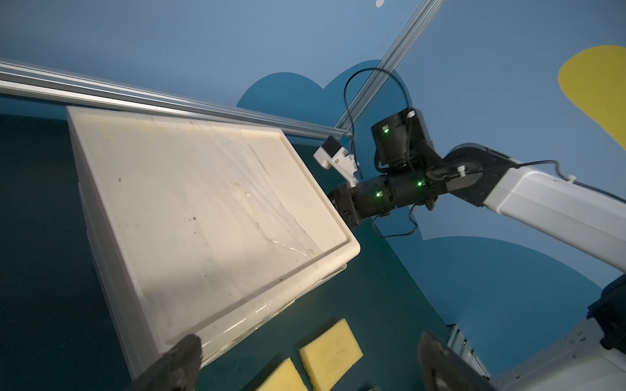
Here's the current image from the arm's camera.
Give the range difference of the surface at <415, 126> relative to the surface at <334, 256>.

0.077m

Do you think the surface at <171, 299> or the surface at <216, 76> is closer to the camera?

the surface at <171, 299>

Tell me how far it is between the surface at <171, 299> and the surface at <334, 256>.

0.137m

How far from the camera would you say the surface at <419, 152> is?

0.299m

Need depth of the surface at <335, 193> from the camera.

0.349m

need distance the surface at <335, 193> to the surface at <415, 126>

0.139m

